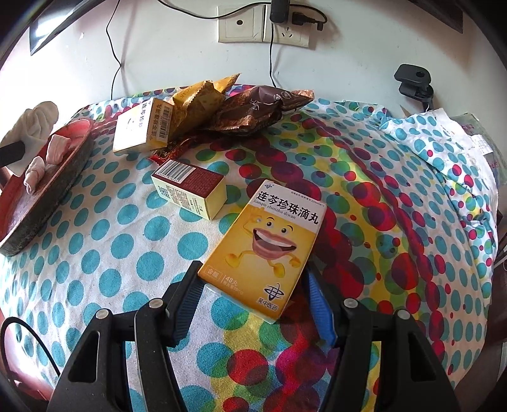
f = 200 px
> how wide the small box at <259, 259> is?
~5.0 cm
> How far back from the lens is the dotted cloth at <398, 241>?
~14.4 cm
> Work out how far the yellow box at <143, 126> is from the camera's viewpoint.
~16.2 cm
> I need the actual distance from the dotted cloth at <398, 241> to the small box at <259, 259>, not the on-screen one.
~13.8 cm
